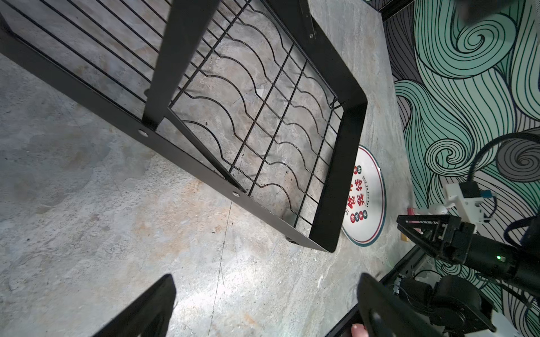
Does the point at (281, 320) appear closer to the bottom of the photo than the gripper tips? Yes.
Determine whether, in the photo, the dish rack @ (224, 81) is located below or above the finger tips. Above.
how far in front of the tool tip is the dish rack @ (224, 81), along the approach 220 mm.
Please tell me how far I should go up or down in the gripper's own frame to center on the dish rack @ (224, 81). Up 77 mm.
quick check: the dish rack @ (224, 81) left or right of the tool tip Left.
